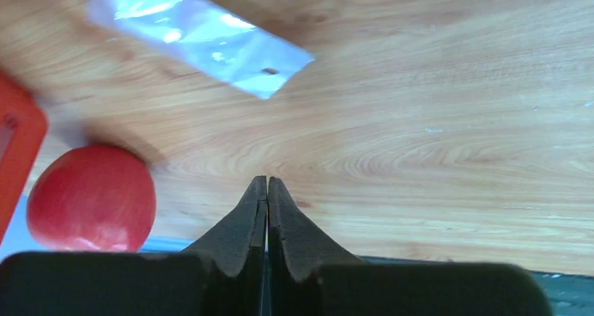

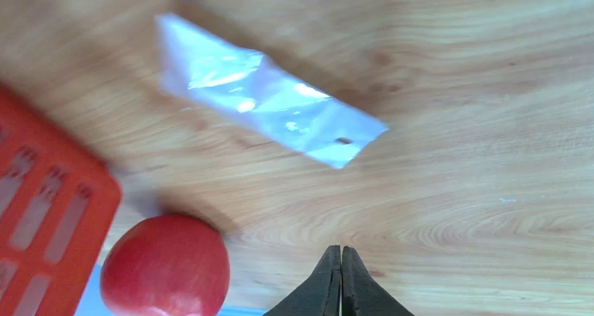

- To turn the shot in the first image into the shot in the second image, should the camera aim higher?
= yes
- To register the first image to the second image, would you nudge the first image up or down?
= down
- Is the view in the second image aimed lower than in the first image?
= no
